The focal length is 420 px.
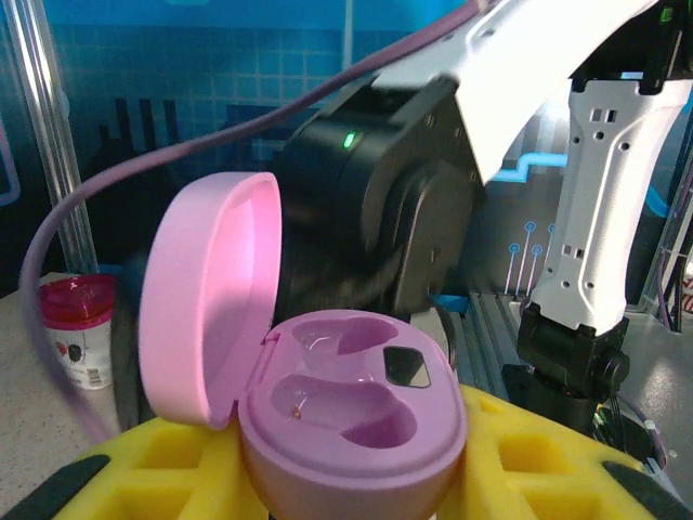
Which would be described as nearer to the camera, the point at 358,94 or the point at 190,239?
the point at 190,239

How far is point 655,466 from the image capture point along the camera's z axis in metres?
0.402

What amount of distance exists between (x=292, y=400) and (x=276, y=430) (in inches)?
0.39

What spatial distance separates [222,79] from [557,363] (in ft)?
1.995

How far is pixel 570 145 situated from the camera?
32.4cm

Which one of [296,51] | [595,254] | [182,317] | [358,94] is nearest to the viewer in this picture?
[182,317]

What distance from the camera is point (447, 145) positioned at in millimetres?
164

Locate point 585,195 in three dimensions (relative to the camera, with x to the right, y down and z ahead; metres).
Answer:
(0.183, -0.049, 0.321)

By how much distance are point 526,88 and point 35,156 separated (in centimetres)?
80.0

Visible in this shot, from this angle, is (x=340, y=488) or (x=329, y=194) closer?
(x=340, y=488)

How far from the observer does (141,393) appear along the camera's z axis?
5.30 inches

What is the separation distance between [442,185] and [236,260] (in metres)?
0.087

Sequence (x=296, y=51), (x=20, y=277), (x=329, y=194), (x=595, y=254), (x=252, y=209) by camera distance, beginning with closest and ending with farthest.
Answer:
(x=252, y=209)
(x=329, y=194)
(x=595, y=254)
(x=296, y=51)
(x=20, y=277)

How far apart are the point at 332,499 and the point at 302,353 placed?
1.19 inches

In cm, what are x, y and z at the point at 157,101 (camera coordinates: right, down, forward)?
(-30.9, -25.9, 68.5)

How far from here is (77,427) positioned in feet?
1.395

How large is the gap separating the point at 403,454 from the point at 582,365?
36.1 centimetres

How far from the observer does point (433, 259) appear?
0.161 m

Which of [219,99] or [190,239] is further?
[219,99]

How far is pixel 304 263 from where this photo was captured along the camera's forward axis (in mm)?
168

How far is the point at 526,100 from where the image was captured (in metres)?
0.193

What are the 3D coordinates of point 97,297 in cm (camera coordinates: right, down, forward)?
(-27.0, 4.1, 45.4)

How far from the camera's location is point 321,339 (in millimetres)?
94
